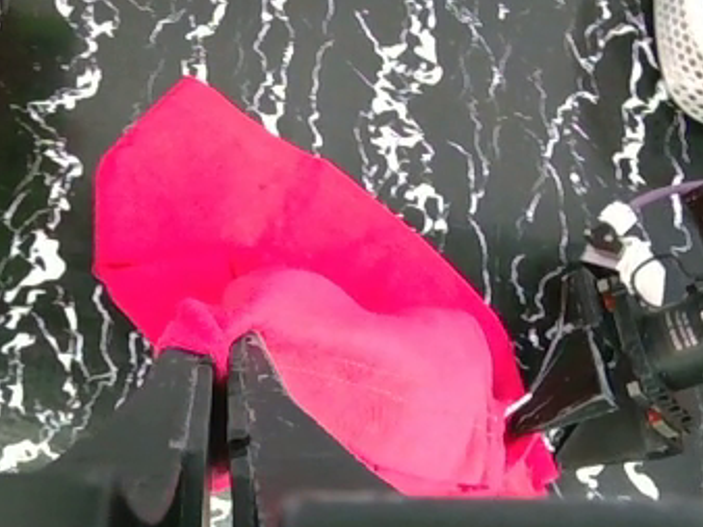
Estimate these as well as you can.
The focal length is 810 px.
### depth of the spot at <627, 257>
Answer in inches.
24.1 inches.

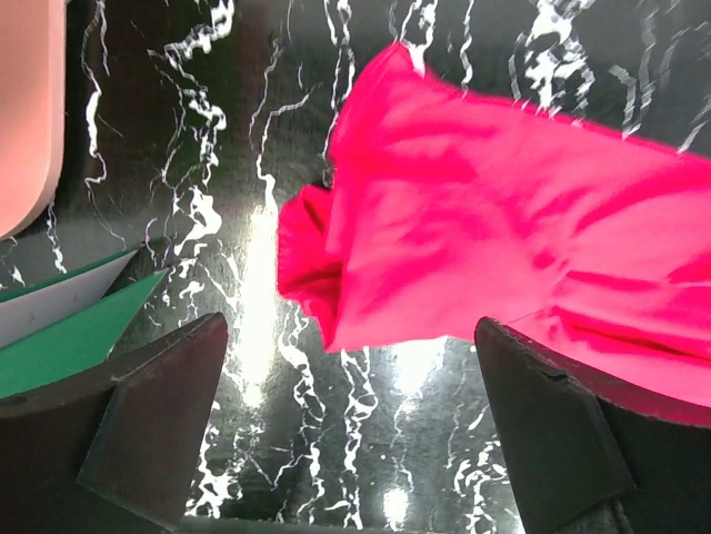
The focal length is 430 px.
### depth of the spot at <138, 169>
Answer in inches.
13.5 inches.

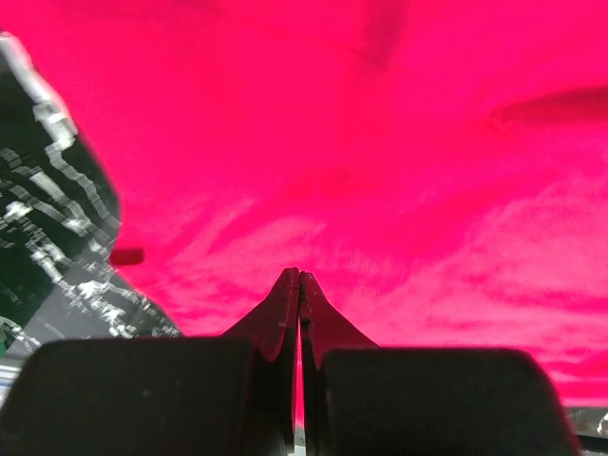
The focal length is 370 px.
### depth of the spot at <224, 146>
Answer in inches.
6.5 inches.

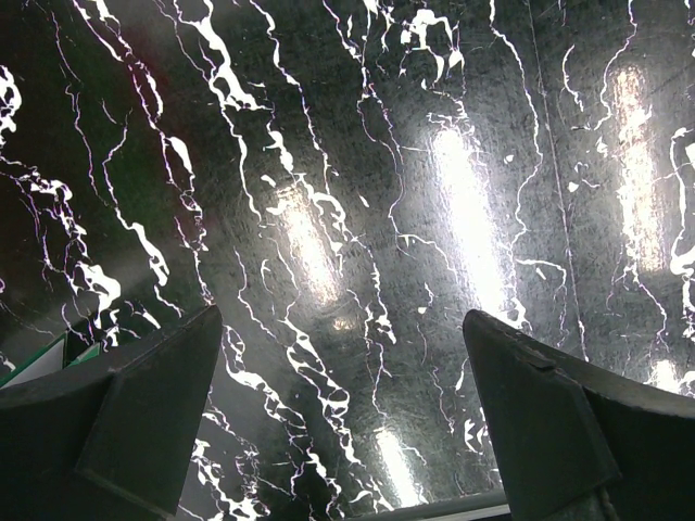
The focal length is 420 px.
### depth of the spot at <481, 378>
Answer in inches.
5.2 inches.

